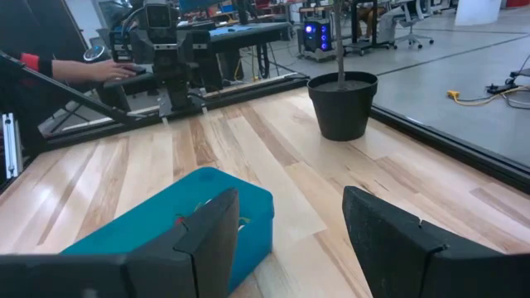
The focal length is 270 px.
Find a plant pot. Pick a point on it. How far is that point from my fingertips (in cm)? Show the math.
Where the fingertips would meet: pixel (292, 195), depth ≈ 10.9 cm
Plant pot: pixel (343, 106), depth ≈ 45.5 cm
Forward = object depth - fingertip depth = 45.5 - 10.9 = 34.6 cm
Right of the fingertips ≈ 12.0 cm
Down from the fingertips ≈ -9.3 cm
Straight-line distance = √(forward² + right² + down²) = √(34.6² + 12.0² + (-9.3)²) = 37.8 cm
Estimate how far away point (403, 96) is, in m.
2.79
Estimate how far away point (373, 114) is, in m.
0.55
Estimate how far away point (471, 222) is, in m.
0.29
